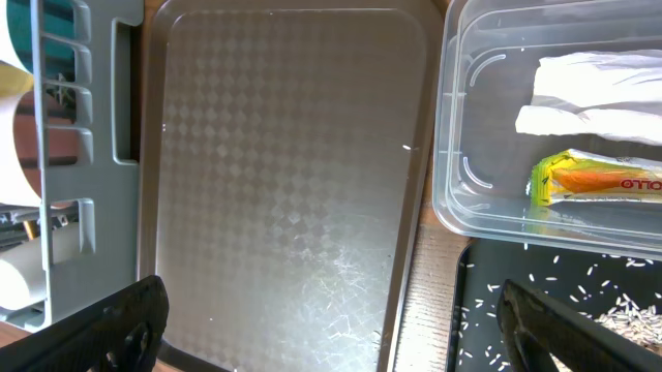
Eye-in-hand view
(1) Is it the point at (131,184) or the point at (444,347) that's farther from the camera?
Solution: The point at (131,184)
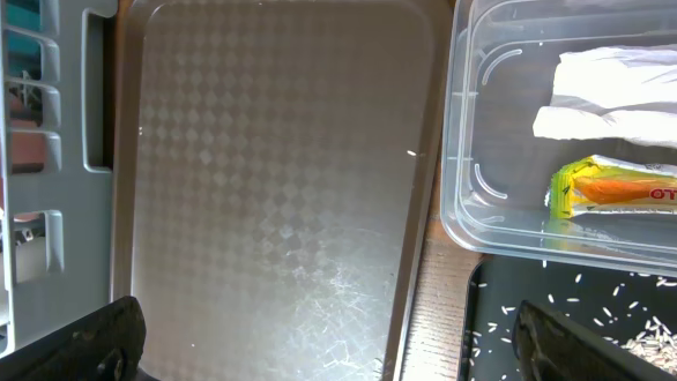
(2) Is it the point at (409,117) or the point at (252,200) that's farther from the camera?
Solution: The point at (252,200)
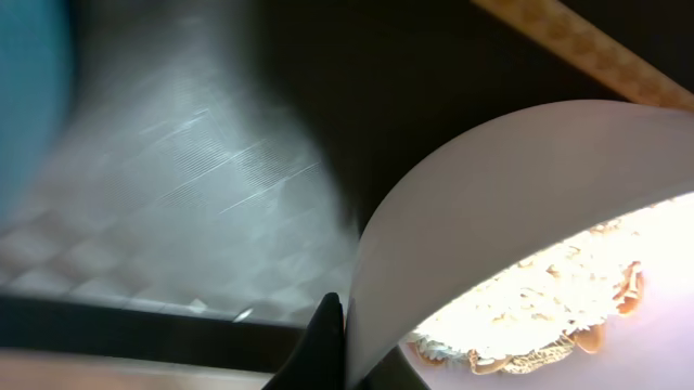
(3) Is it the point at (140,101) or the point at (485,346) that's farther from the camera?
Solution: The point at (485,346)
